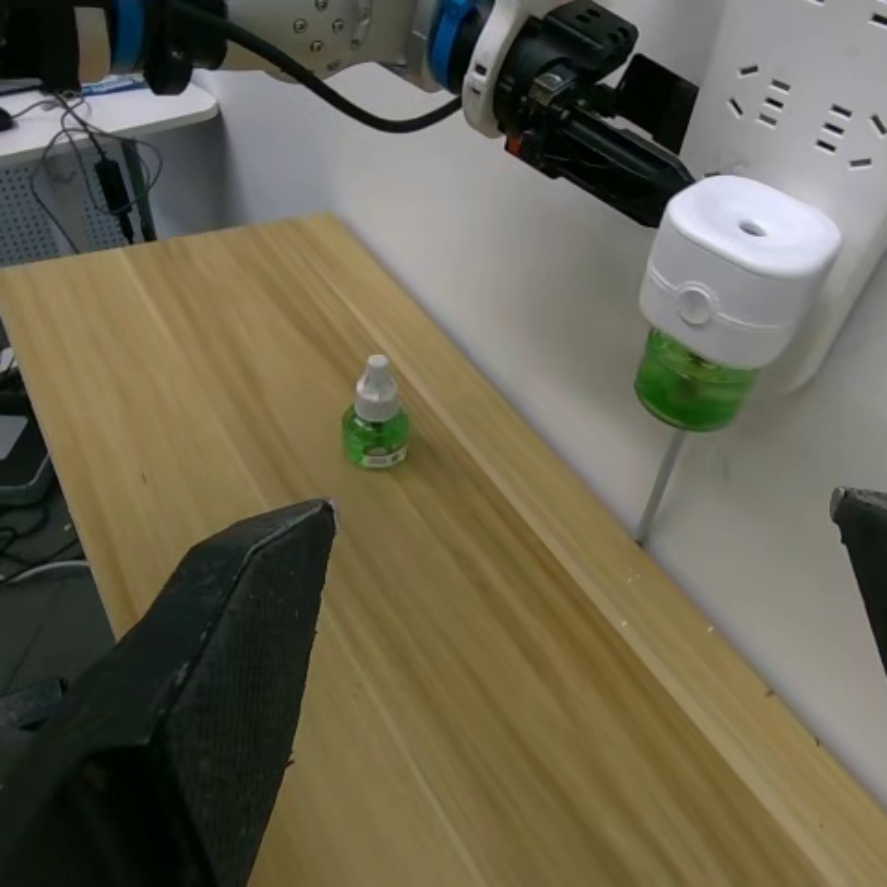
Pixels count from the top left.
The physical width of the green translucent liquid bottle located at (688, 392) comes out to 1.7 in.
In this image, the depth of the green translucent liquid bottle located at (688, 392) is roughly 11.0 in.
